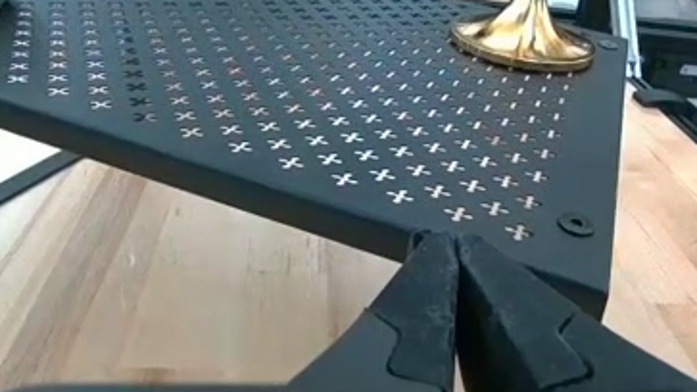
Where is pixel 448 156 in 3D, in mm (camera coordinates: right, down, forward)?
(29, -11, 175)

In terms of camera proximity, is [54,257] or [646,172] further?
[646,172]

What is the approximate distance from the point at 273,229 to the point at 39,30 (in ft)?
0.573

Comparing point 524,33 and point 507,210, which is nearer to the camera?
point 507,210

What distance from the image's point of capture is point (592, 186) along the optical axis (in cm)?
16.4

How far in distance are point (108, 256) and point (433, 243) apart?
275 mm

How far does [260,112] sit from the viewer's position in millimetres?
189

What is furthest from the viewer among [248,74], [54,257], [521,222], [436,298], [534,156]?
[54,257]

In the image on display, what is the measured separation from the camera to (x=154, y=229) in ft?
1.176

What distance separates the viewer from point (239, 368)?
0.932 ft

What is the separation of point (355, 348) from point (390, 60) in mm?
183

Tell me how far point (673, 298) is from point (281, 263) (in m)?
0.225

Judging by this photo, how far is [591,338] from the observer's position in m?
0.067

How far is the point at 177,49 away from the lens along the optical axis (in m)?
0.223

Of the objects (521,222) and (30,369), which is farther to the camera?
(30,369)

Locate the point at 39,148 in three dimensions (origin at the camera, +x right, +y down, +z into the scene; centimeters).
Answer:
(-19.5, -3.1, 40.9)

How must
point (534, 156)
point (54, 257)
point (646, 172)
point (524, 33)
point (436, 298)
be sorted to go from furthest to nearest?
point (646, 172) > point (54, 257) > point (524, 33) > point (534, 156) > point (436, 298)

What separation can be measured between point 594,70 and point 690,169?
1.023 feet

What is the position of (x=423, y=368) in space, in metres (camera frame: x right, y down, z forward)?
(0.008, 0.017, 0.063)

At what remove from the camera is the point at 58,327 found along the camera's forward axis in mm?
292

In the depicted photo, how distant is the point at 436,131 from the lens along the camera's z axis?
0.616 feet

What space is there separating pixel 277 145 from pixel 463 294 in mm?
98

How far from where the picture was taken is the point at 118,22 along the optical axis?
9.41 inches
